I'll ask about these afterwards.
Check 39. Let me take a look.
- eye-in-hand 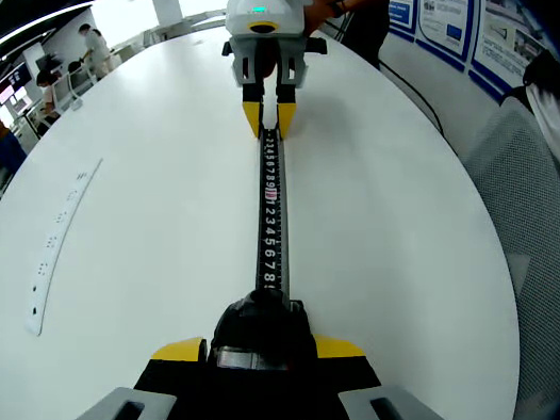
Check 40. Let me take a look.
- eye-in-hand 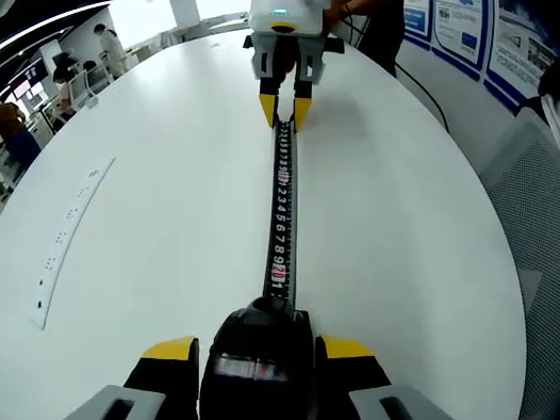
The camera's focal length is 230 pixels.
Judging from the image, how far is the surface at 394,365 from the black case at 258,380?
0.12 meters
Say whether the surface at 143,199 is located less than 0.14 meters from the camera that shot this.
No
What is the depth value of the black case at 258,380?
0.06 meters
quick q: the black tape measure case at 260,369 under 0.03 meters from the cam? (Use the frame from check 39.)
No
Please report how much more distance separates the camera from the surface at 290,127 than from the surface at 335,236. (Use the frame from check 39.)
0.10 meters
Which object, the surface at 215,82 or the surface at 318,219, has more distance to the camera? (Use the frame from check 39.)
The surface at 215,82
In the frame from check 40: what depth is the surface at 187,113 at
0.37 meters
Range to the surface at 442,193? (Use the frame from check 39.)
0.22 meters
